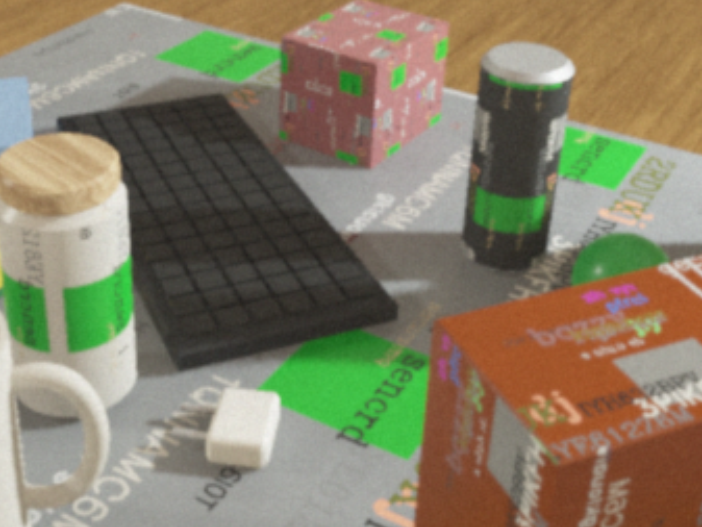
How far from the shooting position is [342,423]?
1.901 ft

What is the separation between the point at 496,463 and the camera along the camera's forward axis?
288 mm

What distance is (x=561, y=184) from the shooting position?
31.43 inches

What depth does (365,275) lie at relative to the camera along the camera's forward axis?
0.666 metres

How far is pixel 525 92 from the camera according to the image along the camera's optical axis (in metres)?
0.628

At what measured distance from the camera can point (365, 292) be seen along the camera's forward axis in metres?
0.646

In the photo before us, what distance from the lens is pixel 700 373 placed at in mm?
290

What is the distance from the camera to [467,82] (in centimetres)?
271.1

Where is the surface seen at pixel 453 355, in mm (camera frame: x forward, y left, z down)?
(298, -26, 23)

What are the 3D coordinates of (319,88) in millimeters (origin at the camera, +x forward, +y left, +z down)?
(794, 22, -124)
